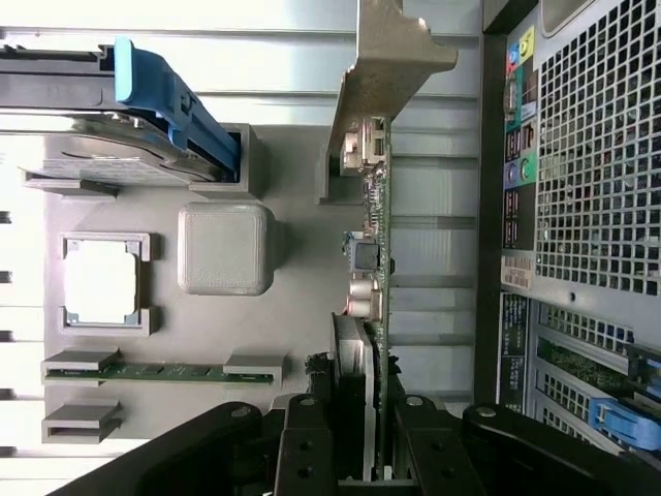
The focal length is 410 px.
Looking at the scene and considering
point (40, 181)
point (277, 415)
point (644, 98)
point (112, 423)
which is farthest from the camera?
point (112, 423)

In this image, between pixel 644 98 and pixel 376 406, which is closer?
pixel 376 406

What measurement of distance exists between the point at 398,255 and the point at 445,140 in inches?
3.25

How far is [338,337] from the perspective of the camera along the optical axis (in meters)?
0.135

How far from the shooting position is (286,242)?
266mm

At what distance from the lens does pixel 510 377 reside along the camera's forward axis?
0.259 meters

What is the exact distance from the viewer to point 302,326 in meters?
0.269

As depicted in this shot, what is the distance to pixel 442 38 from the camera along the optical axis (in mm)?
265

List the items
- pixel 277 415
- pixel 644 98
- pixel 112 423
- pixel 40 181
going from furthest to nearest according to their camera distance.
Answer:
1. pixel 112 423
2. pixel 40 181
3. pixel 644 98
4. pixel 277 415

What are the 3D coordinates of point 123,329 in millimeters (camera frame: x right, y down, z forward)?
(-129, 48, 254)

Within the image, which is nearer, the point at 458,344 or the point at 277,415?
the point at 277,415

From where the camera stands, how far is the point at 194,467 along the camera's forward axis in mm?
86

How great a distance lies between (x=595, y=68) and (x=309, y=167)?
0.521ft

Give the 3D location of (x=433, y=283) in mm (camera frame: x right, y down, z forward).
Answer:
(70, 20, 273)

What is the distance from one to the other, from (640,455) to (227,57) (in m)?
0.295

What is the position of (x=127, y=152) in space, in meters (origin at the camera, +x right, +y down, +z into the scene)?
(-0.075, -0.037, 0.150)

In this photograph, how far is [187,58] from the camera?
0.266m

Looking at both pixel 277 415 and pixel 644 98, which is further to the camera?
pixel 644 98

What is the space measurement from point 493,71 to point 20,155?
253 millimetres

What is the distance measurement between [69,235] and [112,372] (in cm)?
8.9

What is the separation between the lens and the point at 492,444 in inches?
3.74

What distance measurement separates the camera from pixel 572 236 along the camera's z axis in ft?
0.604

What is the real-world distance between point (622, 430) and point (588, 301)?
5.2 centimetres
